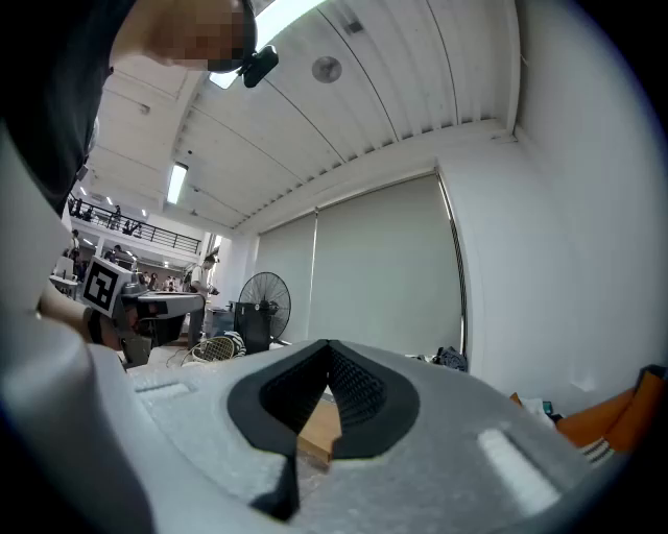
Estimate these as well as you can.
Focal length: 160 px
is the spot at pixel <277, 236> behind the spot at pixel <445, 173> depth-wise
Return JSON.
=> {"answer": true}
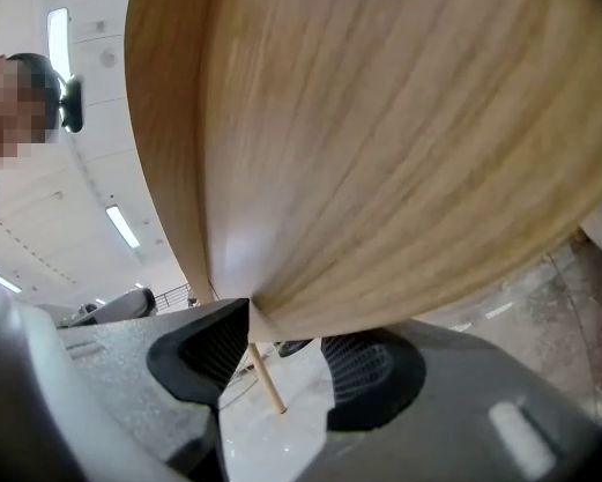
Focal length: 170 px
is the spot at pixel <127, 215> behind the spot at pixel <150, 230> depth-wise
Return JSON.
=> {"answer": false}
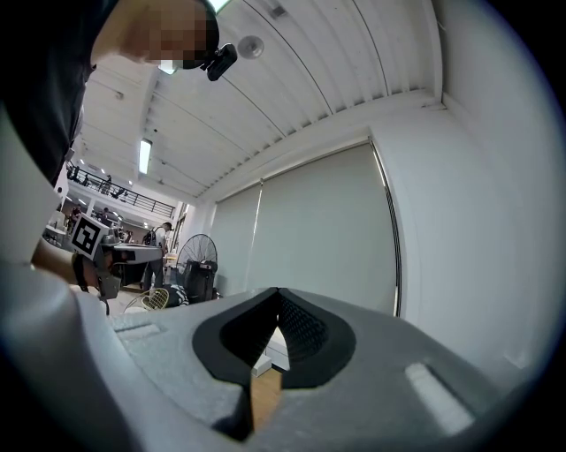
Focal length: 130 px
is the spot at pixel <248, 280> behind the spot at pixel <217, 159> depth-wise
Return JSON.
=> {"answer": false}
